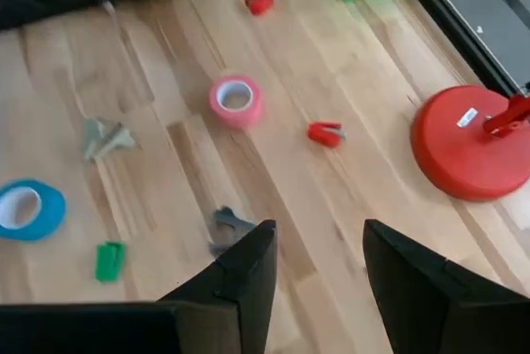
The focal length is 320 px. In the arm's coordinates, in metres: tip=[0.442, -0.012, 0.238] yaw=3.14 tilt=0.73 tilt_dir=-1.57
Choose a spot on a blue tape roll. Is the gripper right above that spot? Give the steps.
Blue tape roll: at (24, 191)
Going straight down, the gripper lands at: (304, 278)
Gap right in the image ≈ -0.297 m
Gap up in the image ≈ 0.084 m
Image right, in the arm's axes = (cos(yaw), sin(yaw)) = (cos(3.14), sin(3.14)) = (-1.000, 0.002)
Image up, in the arm's axes = (-sin(yaw), cos(yaw)) = (-0.002, -1.000)
Move = gap right × image right + gap up × image up = -0.297 × (-1.000, 0.002) + 0.084 × (-0.002, -1.000) = (0.297, -0.085) m
Target = tip + move = (0.442, -0.012) + (0.297, -0.085) = (0.739, -0.097) m
Distance to move = √(0.297² + (-0.085)²) = 0.309 m
Lined up (within 0.02 m)? 0.309 ≥ 0.02, so no
